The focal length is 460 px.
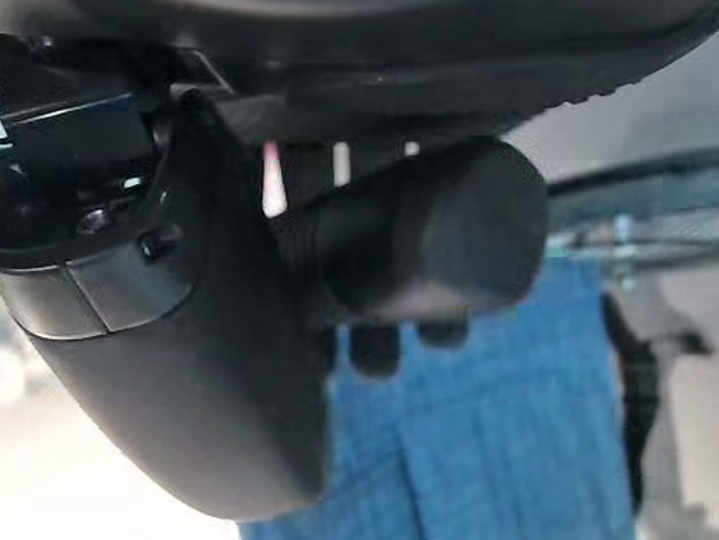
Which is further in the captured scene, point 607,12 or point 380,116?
point 380,116

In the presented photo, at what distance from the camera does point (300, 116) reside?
86 mm

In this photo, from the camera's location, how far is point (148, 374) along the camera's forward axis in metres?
0.062

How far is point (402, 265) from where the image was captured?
0.076 m

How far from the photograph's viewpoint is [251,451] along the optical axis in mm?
76

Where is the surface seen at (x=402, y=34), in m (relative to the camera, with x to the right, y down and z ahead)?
(0.005, -0.027, 0.055)

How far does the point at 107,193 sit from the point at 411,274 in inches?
1.83

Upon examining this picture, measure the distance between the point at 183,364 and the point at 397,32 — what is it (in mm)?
51

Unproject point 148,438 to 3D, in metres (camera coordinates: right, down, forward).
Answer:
(-0.034, 0.027, 0.070)

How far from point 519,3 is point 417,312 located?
4.5 centimetres

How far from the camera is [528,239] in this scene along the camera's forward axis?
85mm

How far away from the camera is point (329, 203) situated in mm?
90

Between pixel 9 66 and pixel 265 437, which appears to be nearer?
pixel 9 66

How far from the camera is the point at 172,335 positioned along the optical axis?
0.060m

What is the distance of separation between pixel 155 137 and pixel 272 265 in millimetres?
26

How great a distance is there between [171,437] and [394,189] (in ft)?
0.180

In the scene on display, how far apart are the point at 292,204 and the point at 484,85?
0.050m

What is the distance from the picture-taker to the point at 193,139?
63 mm

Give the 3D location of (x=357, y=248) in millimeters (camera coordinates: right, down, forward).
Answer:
(0, -4, 82)

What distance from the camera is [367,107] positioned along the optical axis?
2.74 inches
